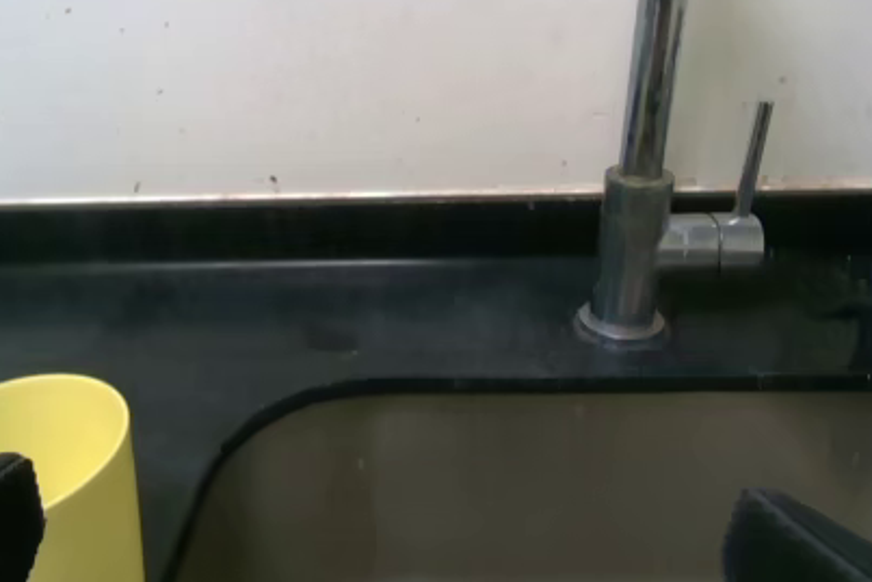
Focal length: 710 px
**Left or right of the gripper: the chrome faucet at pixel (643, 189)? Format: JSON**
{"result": "right"}

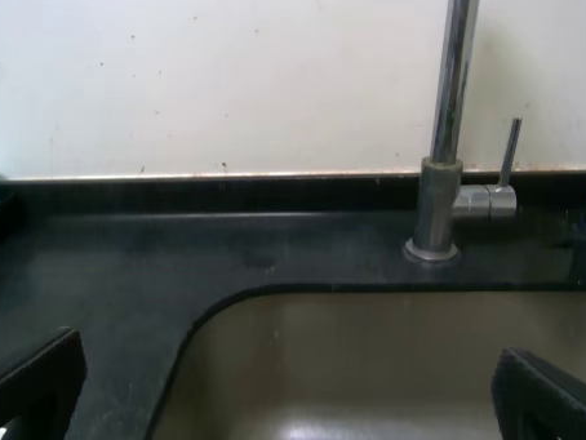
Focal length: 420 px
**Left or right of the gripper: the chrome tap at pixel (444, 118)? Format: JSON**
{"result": "right"}

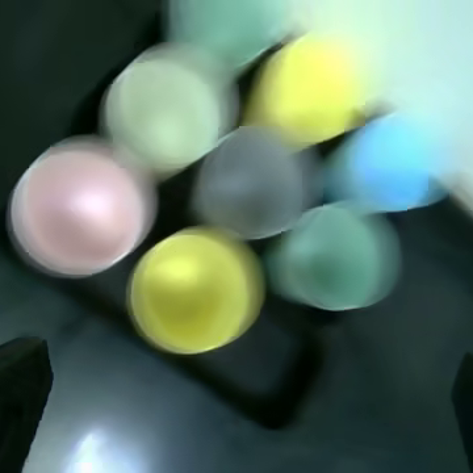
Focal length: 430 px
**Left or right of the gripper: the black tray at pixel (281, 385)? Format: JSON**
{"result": "right"}

